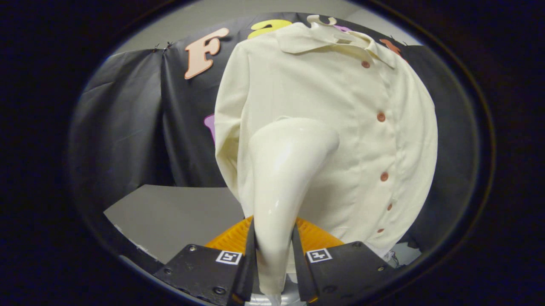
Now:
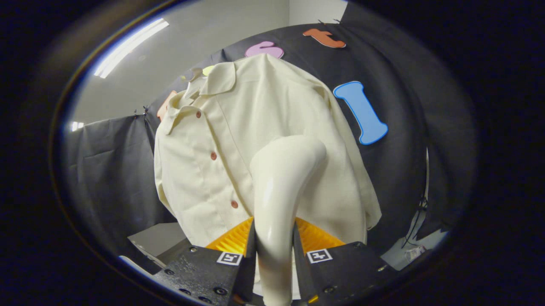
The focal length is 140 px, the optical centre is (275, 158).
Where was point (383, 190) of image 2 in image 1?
hidden
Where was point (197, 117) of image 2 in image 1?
[359, 65]
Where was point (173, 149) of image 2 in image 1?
[309, 75]
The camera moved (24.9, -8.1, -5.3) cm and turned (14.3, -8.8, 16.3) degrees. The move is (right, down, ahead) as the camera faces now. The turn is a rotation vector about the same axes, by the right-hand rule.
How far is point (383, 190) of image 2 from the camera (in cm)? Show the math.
Match in image 1: hidden, so can't triangulate
Estimated depth ≈ 44.0 cm
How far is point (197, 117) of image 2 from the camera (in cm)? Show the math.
Match in image 1: (359, 65)
Lens distortion: too large to triangulate
Estimated depth ≈ 21.6 cm
